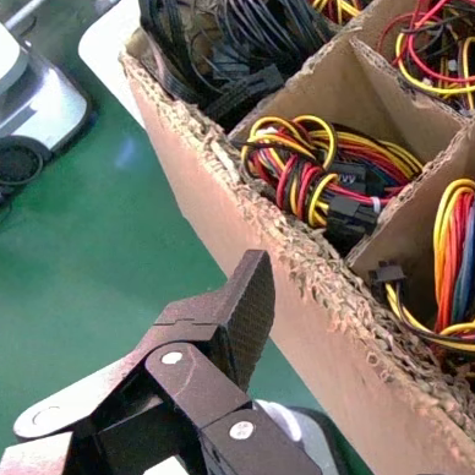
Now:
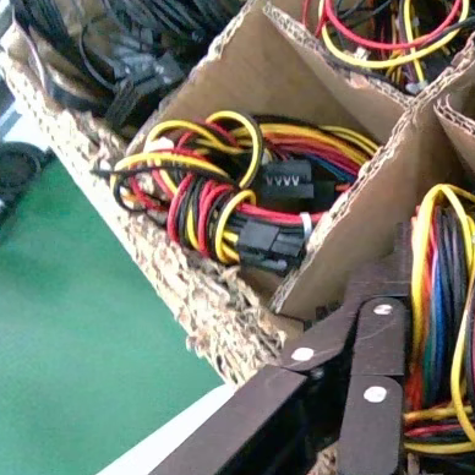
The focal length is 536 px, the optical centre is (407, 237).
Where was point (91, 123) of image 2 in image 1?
[197, 112]
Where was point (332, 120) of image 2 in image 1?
[382, 135]
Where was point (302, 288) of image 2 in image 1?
[372, 249]
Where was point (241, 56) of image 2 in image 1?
[326, 75]
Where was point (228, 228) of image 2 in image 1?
[320, 199]
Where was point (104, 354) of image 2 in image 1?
[82, 354]
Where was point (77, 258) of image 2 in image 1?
[67, 257]
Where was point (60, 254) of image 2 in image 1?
[50, 251]
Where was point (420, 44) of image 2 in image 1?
out of view
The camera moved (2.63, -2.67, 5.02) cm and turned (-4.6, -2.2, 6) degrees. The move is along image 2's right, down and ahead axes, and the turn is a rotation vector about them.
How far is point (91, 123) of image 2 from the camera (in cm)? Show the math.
Match in image 1: (197, 112)
Lens distortion: small
Corrected for the turn = (197, 112) rotated by (4.6, 2.2, -6) degrees = (202, 90)
Disparity in x = 202 - 91 = 111 px
Pixels from centre = 202 - 407 = -205 px
Depth = (focal length * move right - pixels from centre * move ahead) / disparity = (536 * 2.63 - (-205) * 5.02) / 111 = (1409.68 - (-1029.1)) / 111 = 2438.78 / 111 = 22.0 cm
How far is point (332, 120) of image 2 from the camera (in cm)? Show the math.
Match in image 1: (382, 135)
Lens distortion: small
Corrected for the turn = (382, 135) rotated by (4.6, 2.2, -6) degrees = (389, 92)
Disparity in x = 389 - 332 = 57 px
Pixels from centre = 389 - 407 = -18 px
Depth = (focal length * move right - pixels from centre * move ahead) / disparity = (536 * 2.63 - (-18) * 5.02) / 57 = (1409.68 - (-90.36)) / 57 = 1500.04 / 57 = 26.3 cm
